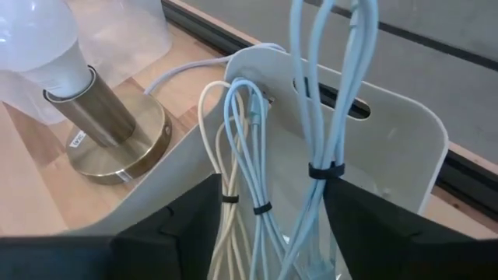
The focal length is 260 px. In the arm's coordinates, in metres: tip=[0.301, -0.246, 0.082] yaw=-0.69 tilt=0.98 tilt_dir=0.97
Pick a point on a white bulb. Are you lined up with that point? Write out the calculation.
White bulb: at (40, 51)
Spot straight below the gripper: (278, 229)
Offset right in the image ≈ -0.129 m
Offset up in the image ≈ 0.078 m
Image right, in the arm's axes = (cos(yaw), sin(yaw)) = (cos(-0.69), sin(-0.69)) = (0.771, -0.637)
Image up, in the arm's axes = (-sin(yaw), cos(yaw)) = (0.637, 0.771)
Move = offset right · image right + offset up · image up = -0.129 · (0.771, -0.637) + 0.078 · (0.637, 0.771) = (-0.050, 0.142) m
New position = tip + move = (0.301, -0.246) + (-0.050, 0.142) = (0.251, -0.104) m
Distance to move = √((-0.050)² + 0.142²) = 0.151 m
Lined up (within 0.02 m)? 0.151 ≥ 0.02, so no
